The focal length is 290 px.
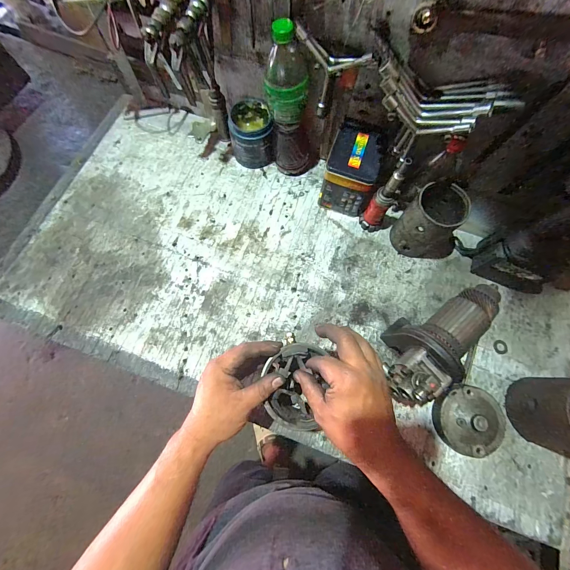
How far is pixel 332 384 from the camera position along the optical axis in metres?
0.325

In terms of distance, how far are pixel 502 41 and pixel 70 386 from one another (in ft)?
5.808

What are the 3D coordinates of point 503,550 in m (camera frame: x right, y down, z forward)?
(0.219, 0.266, 0.289)

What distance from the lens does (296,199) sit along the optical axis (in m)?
0.640

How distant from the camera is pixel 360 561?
272 mm

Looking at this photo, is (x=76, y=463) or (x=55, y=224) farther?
(x=76, y=463)

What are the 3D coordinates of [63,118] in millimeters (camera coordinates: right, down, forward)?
(-559, -420, 730)

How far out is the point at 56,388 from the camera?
1.340 metres

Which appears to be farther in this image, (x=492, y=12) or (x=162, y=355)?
(x=162, y=355)

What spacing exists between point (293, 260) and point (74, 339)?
44.1 cm

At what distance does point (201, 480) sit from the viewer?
1.121m

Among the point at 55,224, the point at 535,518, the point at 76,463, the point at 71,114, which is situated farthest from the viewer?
the point at 76,463

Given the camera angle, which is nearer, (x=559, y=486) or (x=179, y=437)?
(x=179, y=437)

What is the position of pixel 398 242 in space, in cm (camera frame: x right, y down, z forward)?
(23.2, -8.7, 59.1)

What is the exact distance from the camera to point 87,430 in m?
1.246

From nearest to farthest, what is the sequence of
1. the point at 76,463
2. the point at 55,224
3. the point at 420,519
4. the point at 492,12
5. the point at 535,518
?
the point at 420,519, the point at 492,12, the point at 535,518, the point at 55,224, the point at 76,463

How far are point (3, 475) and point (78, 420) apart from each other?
0.331 metres

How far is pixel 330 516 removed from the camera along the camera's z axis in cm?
34.5

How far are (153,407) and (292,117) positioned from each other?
4.359 ft

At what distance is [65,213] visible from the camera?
0.617 metres

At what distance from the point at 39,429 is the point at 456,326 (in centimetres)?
167.8

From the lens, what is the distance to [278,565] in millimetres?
271

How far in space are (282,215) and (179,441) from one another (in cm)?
45.7
